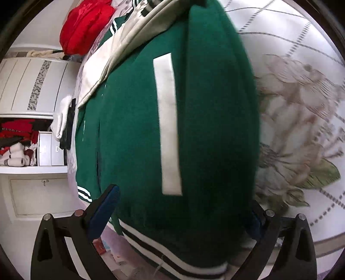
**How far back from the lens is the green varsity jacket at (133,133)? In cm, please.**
14.2 centimeters

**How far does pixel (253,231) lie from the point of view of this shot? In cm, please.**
6.1 centimeters

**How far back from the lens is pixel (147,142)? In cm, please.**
13.1 centimeters

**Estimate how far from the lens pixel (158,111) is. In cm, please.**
12.4 centimeters

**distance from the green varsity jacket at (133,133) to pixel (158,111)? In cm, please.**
3.9 centimeters

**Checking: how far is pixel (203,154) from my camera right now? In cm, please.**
9.5 centimeters

